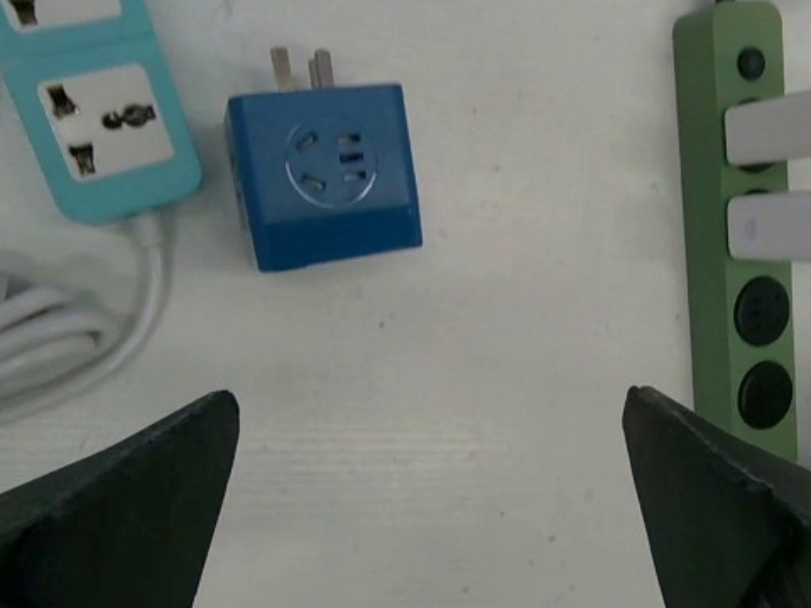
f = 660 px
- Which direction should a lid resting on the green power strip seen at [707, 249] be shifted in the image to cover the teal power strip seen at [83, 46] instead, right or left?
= left
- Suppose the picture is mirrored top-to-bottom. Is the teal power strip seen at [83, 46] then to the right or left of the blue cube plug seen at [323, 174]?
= left
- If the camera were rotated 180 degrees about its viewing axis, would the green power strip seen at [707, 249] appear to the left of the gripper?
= yes
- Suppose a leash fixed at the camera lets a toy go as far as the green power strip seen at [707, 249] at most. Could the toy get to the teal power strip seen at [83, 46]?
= yes
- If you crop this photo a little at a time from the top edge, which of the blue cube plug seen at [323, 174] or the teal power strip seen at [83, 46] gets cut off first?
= the teal power strip
